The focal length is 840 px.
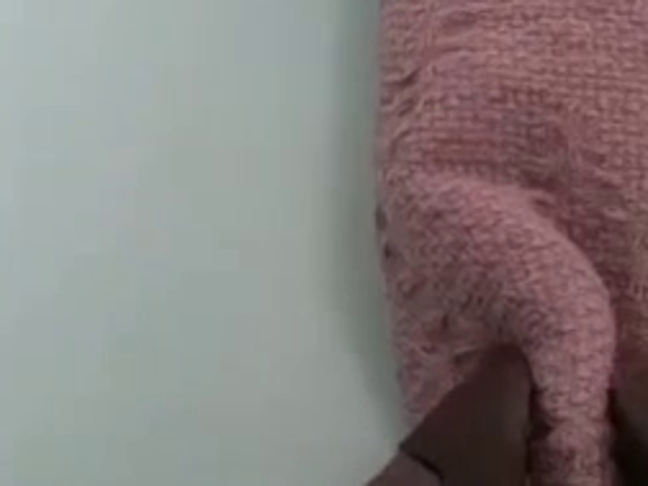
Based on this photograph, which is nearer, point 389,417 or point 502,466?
point 502,466

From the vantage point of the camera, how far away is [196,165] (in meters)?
0.132

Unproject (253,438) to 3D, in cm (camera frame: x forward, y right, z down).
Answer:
(11.1, -0.9, 2.5)

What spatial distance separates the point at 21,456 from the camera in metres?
0.109

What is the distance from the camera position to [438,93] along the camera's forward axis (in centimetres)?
12.3

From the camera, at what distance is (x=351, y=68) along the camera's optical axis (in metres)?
0.145

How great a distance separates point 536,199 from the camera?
0.378 feet

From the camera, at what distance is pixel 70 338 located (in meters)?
0.117

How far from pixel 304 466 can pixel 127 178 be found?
0.166ft

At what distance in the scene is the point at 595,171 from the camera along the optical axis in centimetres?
11.6

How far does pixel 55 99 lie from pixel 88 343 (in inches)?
1.66

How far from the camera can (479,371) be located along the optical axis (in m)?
0.094

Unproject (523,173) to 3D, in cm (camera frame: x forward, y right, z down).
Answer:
(11.7, 2.9, -1.0)

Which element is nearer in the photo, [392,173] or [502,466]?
[502,466]

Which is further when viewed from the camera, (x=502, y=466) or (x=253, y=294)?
(x=253, y=294)

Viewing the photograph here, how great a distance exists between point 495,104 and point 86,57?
66mm

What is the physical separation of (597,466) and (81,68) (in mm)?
100

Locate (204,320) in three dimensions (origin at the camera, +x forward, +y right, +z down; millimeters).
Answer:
(119, -16, 11)

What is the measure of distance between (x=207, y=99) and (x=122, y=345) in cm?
4.4

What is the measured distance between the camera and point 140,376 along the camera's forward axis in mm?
115

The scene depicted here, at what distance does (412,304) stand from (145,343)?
0.036 metres
